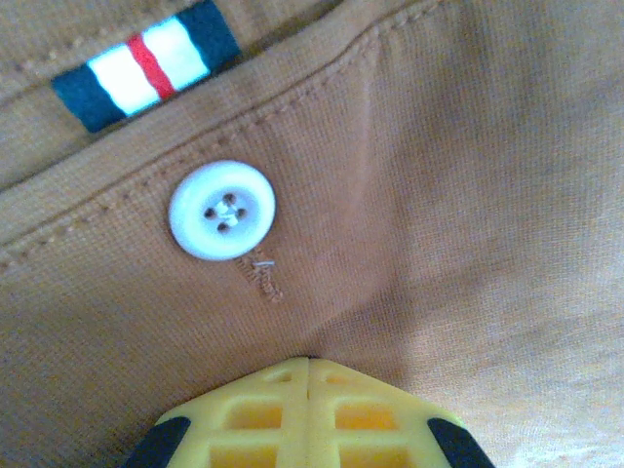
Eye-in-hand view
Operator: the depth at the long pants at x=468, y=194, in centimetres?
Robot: 7.5
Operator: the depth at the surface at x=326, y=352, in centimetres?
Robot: 8.4
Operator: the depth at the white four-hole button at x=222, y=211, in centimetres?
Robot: 5.9
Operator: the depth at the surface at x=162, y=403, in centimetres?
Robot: 7.1
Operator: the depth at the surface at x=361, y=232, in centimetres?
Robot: 7.4
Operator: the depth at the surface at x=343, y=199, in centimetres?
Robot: 6.8
